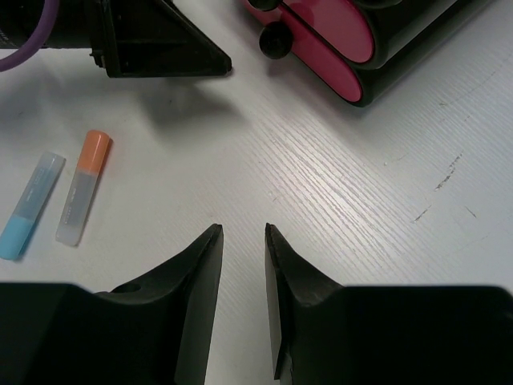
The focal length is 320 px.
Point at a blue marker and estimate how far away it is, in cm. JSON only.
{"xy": [17, 234], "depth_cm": 31.7}
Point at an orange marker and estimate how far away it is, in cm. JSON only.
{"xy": [94, 148], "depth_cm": 31.6}
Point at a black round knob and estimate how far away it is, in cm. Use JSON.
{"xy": [276, 38], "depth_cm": 26.7}
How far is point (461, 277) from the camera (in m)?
0.246
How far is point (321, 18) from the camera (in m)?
0.211
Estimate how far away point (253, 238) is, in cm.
28.4
